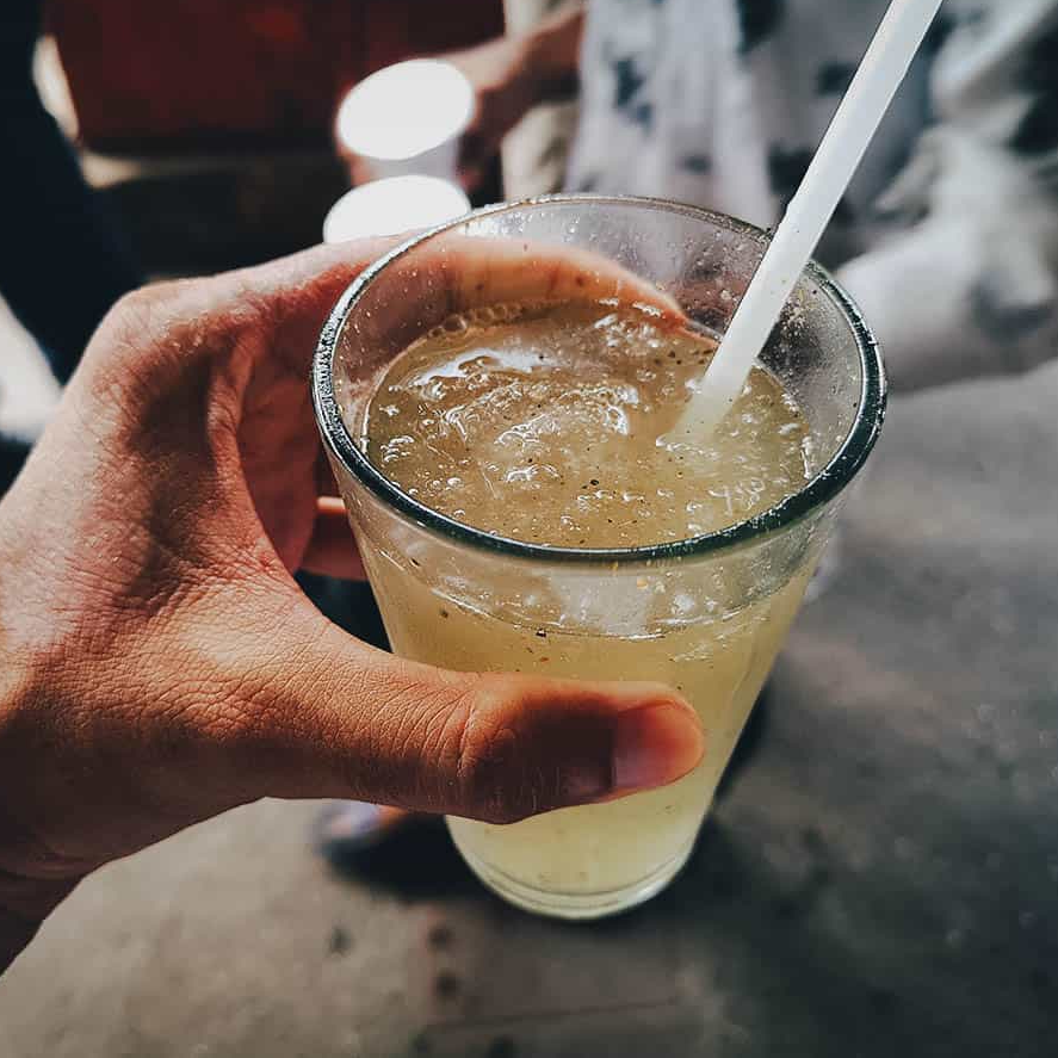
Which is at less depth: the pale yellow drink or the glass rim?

the glass rim

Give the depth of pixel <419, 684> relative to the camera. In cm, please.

24.0 centimeters

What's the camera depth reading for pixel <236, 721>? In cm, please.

24.6 centimeters

